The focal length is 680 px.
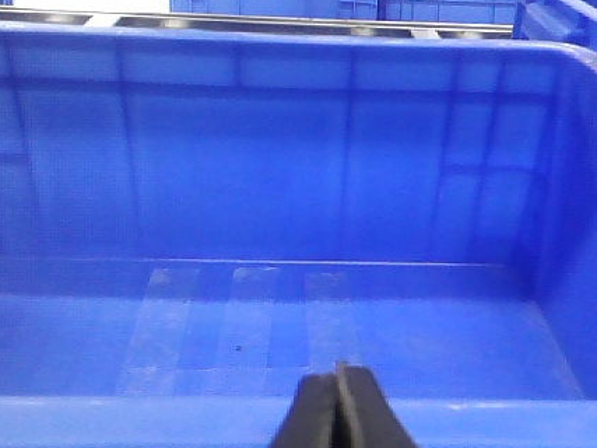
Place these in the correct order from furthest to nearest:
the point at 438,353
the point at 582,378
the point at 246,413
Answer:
1. the point at 438,353
2. the point at 582,378
3. the point at 246,413

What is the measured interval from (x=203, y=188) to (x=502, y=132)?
19.2 cm

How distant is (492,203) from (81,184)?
26.5 centimetres

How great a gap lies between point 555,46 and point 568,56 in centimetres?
1.2

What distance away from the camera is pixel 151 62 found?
15.87 inches

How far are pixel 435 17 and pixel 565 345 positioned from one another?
108.6 centimetres

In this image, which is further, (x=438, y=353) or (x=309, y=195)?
(x=309, y=195)

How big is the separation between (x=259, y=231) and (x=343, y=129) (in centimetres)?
9.1

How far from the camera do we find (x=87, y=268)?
46.4cm

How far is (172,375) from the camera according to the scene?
14.69 inches

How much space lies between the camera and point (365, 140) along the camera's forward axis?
0.425m

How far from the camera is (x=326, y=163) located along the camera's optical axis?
1.420ft

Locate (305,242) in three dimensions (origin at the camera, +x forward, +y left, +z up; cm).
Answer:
(46.3, -0.5, -1.3)

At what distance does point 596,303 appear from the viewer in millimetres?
353

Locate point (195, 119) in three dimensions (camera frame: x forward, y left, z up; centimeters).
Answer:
(42.0, 6.2, 6.3)

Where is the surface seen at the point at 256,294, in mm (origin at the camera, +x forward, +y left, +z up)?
(441, 27, -45)

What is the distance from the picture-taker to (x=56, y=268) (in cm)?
46.3

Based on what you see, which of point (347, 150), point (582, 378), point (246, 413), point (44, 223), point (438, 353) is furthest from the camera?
point (44, 223)

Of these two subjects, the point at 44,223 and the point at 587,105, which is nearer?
the point at 587,105

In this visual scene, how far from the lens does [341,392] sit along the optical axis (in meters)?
0.103

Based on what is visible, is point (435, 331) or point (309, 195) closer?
point (435, 331)

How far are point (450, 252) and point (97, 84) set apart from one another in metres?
0.250

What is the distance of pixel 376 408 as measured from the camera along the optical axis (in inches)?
3.81
